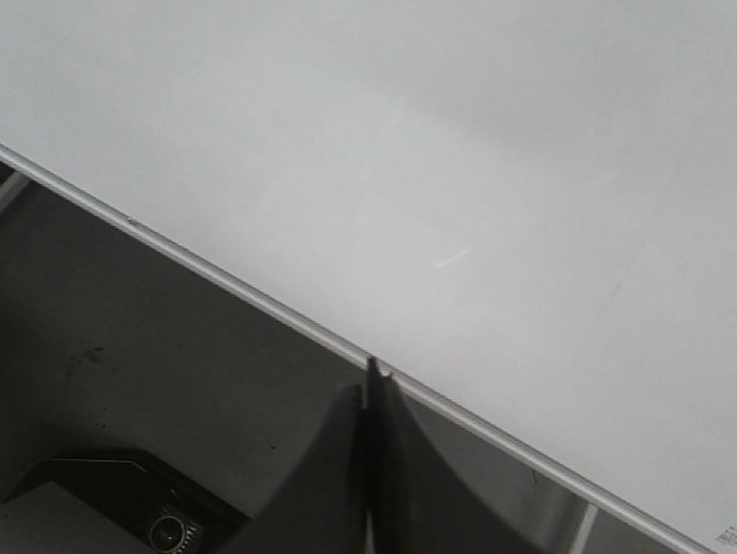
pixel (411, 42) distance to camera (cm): 33.7
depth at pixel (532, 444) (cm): 44.4
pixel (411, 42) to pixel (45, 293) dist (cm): 109.4
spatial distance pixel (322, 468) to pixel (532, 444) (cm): 39.6
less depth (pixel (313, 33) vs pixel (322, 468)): pixel (322, 468)
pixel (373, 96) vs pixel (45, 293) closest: pixel (373, 96)
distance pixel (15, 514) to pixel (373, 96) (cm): 70.7
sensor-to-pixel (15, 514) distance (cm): 73.7
